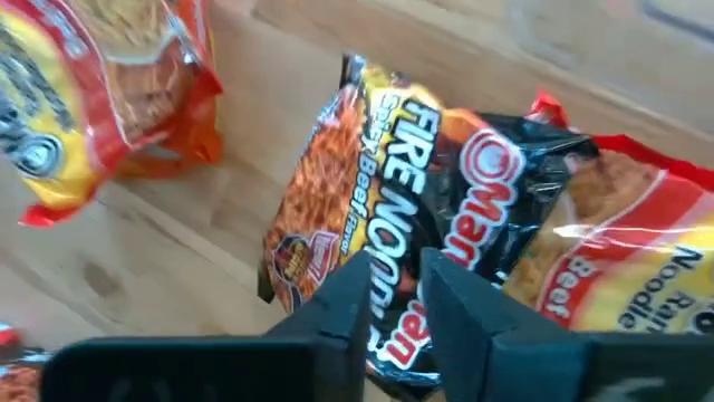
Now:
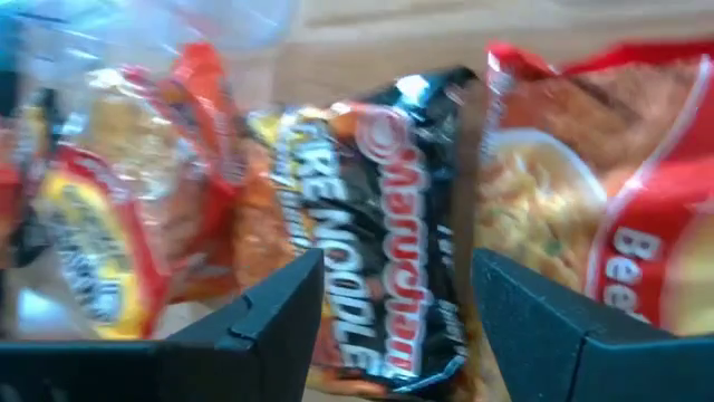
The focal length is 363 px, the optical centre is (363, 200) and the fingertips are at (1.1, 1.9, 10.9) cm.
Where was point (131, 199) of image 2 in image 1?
[91, 56]
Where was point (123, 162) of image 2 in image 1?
[88, 14]
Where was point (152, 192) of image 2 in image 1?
[125, 58]
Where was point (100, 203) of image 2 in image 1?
[43, 48]
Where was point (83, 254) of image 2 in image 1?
[7, 96]
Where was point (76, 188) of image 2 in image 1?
[6, 19]
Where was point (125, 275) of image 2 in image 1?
[67, 133]
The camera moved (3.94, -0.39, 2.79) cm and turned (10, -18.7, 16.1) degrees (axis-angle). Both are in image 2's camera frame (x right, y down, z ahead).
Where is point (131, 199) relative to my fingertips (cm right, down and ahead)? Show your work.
Match in image 1: (91, 56)
Lens distortion: small
With the camera's turn undone = (91, 56) rotated by (-10, 18.7, -16.1) degrees = (234, 192)
Shift in x = 234 - 131 = 103 px
Pixels from centre = 234 - 363 = -129 px
Depth = (focal length * move right - pixels from centre * move ahead) / shift = (363 * 3.94 - (-129) * 2.79) / 103 = (1430.22 - (-359.91)) / 103 = 1790.13 / 103 = 17.4 cm
Right of the camera: about -11.3 cm
Down from the camera: about -0.1 cm
From the fingertips = (right, down, depth) - fingertips = (-11.3, -0.1, 17.4) - (1.1, 1.9, 10.9) = (-12.4, -2.0, 6.5) cm
Between the fingers? no
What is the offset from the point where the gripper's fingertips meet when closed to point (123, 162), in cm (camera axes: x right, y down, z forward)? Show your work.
Match in image 1: (88, 14)
Lens distortion: small
With the camera's turn undone = (88, 14) rotated by (-10, 18.7, -16.1) degrees = (227, 161)
Shift in x = 227 - 123 = 104 px
Pixels from centre = 227 - 363 = -136 px
Depth = (focal length * move right - pixels from centre * move ahead) / shift = (363 * 3.94 - (-136) * 2.79) / 104 = (1430.22 - (-379.44)) / 104 = 1809.66 / 104 = 17.4 cm
Right of the camera: about -11.7 cm
Down from the camera: about -1.8 cm
From the fingertips = (right, down, depth) - fingertips = (-11.7, -1.8, 17.4) - (1.1, 1.9, 10.9) = (-12.8, -3.7, 6.5) cm
Between the fingers? no
